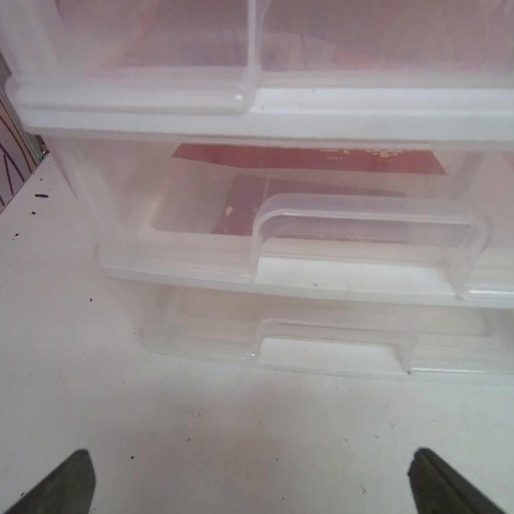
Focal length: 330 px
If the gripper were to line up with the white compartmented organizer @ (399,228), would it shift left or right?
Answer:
Right.
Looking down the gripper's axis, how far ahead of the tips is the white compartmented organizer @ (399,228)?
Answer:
~5.9 cm.
